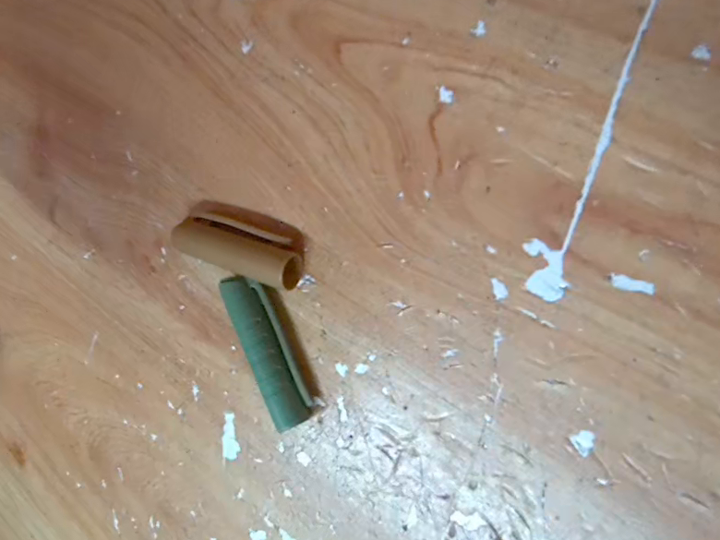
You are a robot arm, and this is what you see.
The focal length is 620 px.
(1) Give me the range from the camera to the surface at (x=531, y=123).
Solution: ~18.1 centimeters
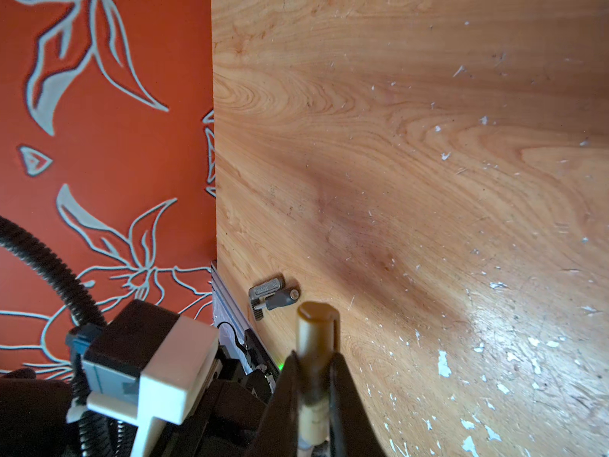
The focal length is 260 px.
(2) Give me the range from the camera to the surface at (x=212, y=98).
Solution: ~51.2 centimeters
